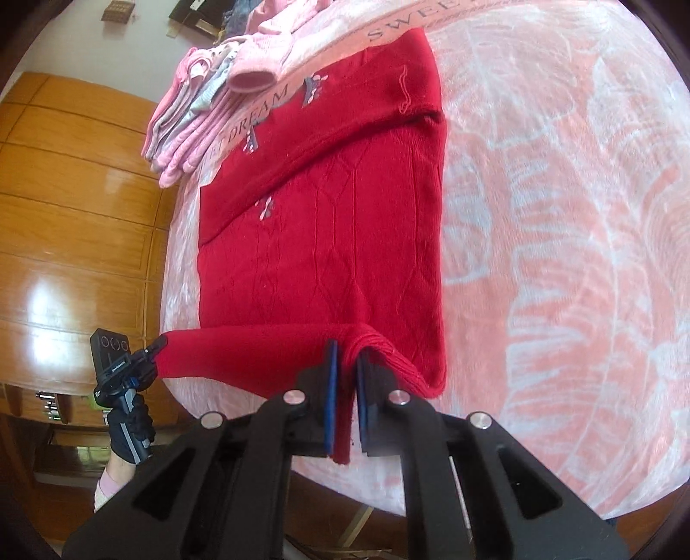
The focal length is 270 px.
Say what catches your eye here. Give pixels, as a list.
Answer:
- dark glove (129, 427)
- wooden wardrobe (77, 215)

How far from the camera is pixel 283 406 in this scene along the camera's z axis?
0.07 m

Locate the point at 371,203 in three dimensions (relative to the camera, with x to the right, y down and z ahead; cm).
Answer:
(2.2, -6.8, 21.9)

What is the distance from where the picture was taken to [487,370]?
148 millimetres

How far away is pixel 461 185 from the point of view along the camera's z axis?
0.17 metres

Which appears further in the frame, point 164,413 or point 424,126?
point 164,413

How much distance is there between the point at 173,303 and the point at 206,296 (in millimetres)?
262

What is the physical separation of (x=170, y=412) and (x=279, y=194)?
1.98 meters

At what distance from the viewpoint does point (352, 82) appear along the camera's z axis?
9.90 inches

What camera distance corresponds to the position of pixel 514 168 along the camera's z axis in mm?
149

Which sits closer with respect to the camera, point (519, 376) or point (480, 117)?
point (519, 376)

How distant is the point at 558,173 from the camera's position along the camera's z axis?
0.417ft

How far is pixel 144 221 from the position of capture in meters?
1.41

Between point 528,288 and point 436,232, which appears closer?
point 528,288

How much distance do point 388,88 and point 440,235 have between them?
0.17 meters

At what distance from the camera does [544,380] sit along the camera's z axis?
122mm

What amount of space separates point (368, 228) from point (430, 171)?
0.07 meters

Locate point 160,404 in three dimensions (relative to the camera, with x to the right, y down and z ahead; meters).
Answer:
(-1.340, 0.881, 1.403)
